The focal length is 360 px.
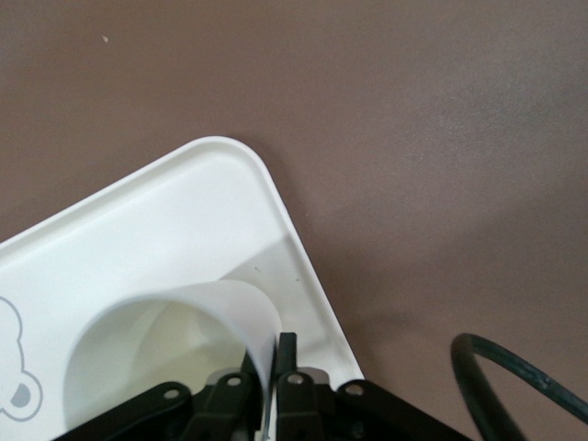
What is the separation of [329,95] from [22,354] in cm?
24.8

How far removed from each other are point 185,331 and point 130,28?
18.4 cm

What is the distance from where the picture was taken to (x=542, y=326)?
0.185 meters

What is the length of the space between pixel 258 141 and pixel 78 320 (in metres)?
0.156

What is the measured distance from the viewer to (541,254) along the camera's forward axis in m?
0.185

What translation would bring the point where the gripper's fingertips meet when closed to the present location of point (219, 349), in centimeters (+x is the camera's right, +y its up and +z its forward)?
(-3.3, -1.3, 3.9)

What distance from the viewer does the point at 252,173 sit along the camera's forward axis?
0.200 meters

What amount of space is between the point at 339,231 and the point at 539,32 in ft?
0.484

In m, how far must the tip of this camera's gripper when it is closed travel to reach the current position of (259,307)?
0.025

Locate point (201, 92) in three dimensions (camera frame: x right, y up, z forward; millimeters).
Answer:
(-56, 76, 209)

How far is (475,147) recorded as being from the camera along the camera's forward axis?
0.620 ft

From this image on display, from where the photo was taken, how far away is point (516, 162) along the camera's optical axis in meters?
0.186

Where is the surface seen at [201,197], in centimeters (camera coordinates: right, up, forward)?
(-5.5, 1.4, 20.6)

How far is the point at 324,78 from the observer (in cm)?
19.9

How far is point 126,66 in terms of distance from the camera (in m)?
0.214

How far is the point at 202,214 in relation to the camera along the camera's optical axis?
0.206 meters

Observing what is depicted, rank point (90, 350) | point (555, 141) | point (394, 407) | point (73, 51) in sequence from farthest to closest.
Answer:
point (73, 51)
point (555, 141)
point (90, 350)
point (394, 407)

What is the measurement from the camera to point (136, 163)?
8.42 inches

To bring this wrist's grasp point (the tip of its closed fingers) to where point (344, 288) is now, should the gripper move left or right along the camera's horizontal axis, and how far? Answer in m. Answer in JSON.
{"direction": "right", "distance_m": 0.038}

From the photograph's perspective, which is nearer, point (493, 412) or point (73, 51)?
point (493, 412)

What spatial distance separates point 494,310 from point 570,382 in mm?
51

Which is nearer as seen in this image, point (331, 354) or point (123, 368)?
point (123, 368)

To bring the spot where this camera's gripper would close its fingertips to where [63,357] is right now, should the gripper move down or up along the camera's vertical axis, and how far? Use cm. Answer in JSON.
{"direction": "down", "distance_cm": 2.5}

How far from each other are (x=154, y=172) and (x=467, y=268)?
18.3 cm

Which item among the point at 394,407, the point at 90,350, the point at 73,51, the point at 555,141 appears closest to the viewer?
the point at 394,407

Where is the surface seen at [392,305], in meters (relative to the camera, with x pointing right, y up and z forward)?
(0.053, -0.046, 0.195)

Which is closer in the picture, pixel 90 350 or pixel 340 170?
pixel 90 350
